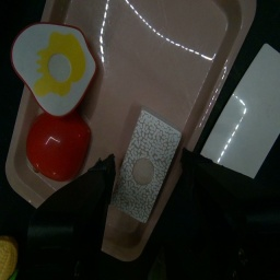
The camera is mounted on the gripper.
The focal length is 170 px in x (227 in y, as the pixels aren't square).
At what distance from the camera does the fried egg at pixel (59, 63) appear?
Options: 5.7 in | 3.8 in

5.7 in

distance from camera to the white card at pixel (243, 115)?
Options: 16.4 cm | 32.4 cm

16.4 cm

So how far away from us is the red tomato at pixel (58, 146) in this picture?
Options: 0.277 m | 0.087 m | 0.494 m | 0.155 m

0.155 m

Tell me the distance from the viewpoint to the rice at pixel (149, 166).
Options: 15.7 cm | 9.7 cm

15.7 cm

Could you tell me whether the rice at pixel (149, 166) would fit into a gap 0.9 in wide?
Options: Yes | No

No

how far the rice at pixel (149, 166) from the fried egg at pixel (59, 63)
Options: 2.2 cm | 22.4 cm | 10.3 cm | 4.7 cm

10.3 cm

